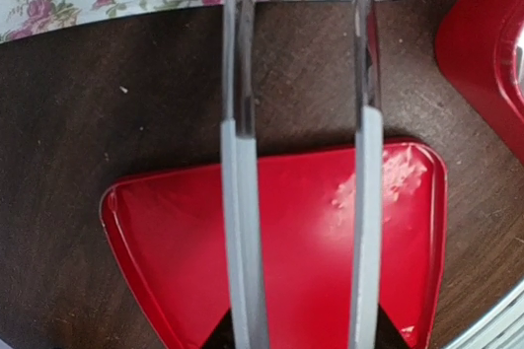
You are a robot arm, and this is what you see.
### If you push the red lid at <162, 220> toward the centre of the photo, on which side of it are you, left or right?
left

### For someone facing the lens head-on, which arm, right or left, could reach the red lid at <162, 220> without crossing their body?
right

